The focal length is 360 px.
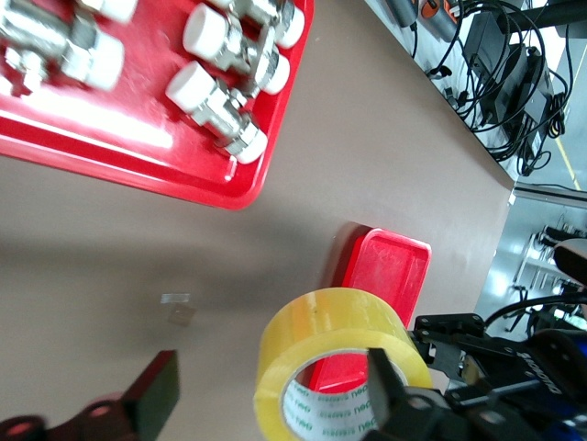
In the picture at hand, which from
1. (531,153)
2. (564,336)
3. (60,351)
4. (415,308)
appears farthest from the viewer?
(531,153)

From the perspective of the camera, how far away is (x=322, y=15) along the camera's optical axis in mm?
441

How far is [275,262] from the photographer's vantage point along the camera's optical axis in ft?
1.620

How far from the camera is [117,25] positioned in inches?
11.58

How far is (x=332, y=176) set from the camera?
53.0 centimetres

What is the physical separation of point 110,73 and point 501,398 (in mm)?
348

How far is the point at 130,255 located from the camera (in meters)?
0.354

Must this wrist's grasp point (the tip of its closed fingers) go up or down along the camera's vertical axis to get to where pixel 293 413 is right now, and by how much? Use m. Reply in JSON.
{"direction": "down", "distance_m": 0.077}

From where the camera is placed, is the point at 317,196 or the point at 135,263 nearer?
the point at 135,263

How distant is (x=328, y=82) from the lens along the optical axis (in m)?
0.478

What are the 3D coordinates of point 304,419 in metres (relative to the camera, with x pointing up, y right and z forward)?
(-0.150, 0.006, 0.273)

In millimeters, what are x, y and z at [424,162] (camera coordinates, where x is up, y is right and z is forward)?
(124, 255, 706)

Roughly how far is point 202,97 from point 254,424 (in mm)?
486

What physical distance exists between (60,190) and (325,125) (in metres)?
0.326

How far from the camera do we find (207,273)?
1.383ft

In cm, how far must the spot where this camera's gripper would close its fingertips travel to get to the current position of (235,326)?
32.5

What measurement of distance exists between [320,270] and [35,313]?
0.371 meters

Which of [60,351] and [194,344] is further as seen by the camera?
[194,344]

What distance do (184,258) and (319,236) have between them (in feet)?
0.716

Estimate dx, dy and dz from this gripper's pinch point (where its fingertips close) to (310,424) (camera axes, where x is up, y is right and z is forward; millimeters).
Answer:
(-93, 21, 109)

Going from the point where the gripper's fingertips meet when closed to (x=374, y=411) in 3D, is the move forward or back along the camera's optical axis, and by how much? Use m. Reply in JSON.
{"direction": "back", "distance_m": 0.030}

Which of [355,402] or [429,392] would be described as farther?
[355,402]

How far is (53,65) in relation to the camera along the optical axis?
9.73 inches

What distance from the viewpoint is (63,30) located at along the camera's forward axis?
9.43 inches

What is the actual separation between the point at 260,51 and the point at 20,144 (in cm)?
21.2

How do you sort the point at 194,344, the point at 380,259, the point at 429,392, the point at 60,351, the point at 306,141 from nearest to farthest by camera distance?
1. the point at 429,392
2. the point at 60,351
3. the point at 194,344
4. the point at 306,141
5. the point at 380,259

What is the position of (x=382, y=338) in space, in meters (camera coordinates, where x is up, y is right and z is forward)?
(-0.072, 0.054, 0.225)
